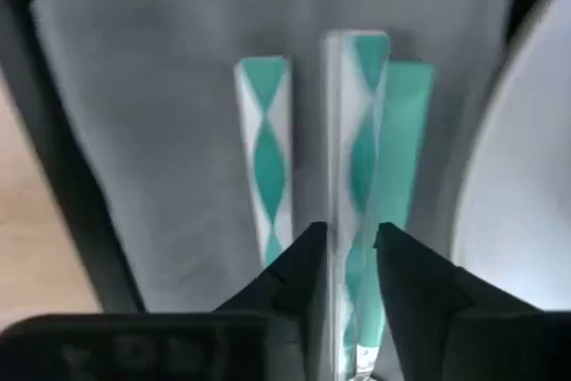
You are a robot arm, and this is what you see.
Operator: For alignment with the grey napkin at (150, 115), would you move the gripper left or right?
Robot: left
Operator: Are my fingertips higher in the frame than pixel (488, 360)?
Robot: yes
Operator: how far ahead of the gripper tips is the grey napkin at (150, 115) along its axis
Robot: 0.2 inches
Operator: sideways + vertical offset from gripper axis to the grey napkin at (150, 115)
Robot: left: 2.4 inches, up: 1.5 inches
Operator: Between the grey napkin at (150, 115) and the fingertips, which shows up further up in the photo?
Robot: the grey napkin at (150, 115)
